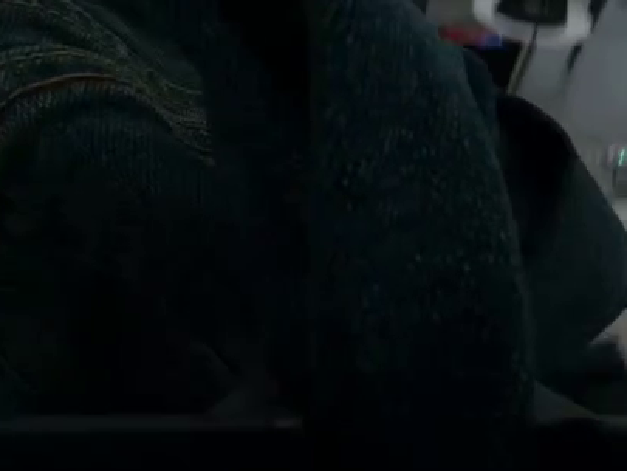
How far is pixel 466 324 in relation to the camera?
0.064 meters

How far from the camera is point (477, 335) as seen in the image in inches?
2.50

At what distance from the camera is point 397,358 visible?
6.4 cm

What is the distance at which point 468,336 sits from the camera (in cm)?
6.4

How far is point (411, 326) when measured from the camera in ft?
0.213

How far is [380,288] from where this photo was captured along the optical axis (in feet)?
0.218

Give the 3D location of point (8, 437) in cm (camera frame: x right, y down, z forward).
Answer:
(-2.2, 1.4, 3.6)

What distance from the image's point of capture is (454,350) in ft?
0.209

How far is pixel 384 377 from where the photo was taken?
0.064 metres

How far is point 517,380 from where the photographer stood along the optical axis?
62 millimetres

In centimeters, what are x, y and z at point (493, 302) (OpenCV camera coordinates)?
(2.3, 0.9, 6.4)
